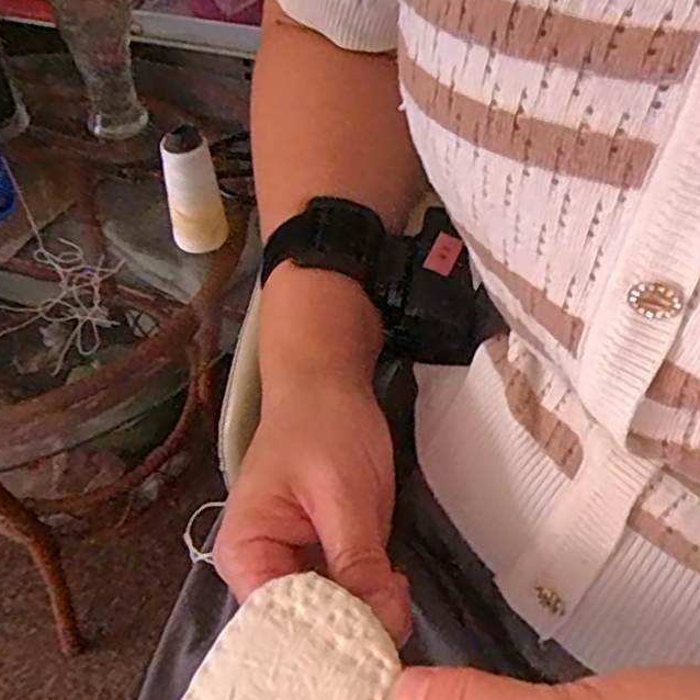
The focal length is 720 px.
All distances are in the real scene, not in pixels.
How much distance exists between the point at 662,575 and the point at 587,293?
106mm

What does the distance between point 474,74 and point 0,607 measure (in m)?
0.985

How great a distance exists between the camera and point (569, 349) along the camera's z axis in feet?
0.667

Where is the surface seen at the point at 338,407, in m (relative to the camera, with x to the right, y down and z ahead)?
(-0.004, 0.021, 0.271)

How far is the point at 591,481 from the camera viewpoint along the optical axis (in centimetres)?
24.6

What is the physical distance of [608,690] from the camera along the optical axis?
160 mm

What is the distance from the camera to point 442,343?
31.9 centimetres

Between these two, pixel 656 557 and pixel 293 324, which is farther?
pixel 293 324

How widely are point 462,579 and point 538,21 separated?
216 mm

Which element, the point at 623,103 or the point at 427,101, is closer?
the point at 623,103

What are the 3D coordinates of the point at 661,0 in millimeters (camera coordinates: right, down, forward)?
(69, -78, 156)

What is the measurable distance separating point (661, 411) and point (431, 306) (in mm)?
141

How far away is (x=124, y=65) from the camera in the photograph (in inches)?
25.56

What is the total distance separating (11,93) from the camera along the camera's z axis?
71.8 centimetres

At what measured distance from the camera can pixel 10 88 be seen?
2.358 ft

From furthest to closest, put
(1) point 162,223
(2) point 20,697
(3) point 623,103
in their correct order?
(1) point 162,223, (2) point 20,697, (3) point 623,103

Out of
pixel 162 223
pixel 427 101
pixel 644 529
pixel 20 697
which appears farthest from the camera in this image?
pixel 162 223

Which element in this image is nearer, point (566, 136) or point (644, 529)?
point (566, 136)

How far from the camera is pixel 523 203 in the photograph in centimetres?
19.5

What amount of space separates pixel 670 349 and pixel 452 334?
14.1 centimetres

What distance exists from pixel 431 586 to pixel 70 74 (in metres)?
0.784

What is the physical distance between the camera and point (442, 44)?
197mm

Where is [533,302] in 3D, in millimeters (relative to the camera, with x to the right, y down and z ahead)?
(54, -14, 212)
